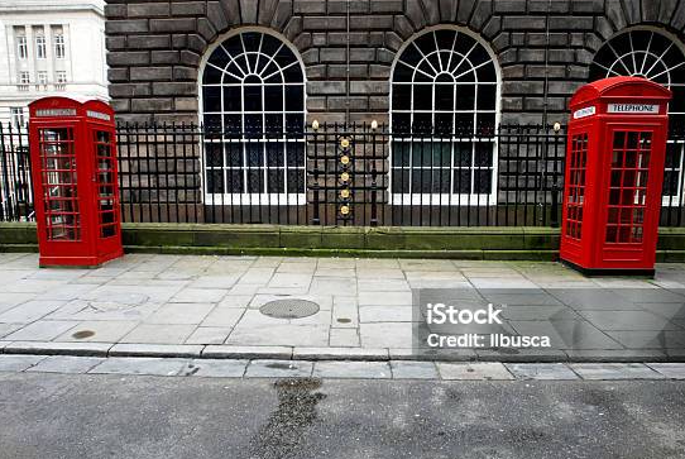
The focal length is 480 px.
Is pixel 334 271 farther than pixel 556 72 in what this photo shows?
No

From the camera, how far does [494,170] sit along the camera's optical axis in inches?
482

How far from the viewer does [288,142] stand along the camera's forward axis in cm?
1252

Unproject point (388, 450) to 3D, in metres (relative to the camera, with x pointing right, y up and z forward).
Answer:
(0.30, -1.42, 3.05)

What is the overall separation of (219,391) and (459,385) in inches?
78.1

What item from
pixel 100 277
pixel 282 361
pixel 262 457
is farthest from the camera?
pixel 100 277

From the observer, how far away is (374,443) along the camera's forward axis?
10.3 feet

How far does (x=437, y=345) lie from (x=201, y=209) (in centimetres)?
888

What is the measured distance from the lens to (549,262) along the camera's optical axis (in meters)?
8.55

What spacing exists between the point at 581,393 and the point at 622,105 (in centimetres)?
489

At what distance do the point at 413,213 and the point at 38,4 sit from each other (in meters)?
57.4

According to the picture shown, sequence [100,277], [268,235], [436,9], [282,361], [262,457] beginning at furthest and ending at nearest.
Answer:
1. [436,9]
2. [268,235]
3. [100,277]
4. [282,361]
5. [262,457]

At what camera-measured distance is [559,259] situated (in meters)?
8.56

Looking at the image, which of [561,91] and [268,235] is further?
[561,91]

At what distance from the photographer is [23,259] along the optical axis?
844 centimetres

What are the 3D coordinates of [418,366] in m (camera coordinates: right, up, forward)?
(0.70, -1.25, 4.36)

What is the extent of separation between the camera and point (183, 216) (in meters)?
12.2

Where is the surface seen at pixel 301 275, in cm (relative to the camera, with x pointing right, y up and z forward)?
(-65, -72, 757)

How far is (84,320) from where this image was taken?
212 inches

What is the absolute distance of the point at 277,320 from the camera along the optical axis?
17.9 ft

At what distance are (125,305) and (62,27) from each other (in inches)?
2345

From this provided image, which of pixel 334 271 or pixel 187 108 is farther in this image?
pixel 187 108

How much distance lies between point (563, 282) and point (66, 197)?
788cm
